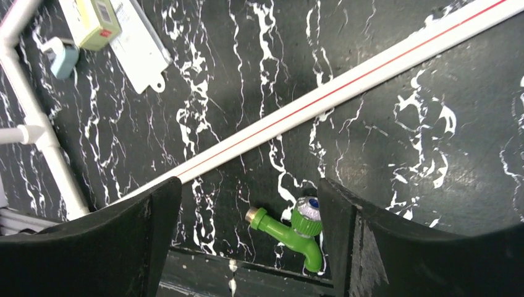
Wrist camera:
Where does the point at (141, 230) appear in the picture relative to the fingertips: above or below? below
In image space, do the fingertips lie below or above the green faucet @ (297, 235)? above
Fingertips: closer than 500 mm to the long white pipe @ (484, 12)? yes
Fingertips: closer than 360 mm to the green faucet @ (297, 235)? yes
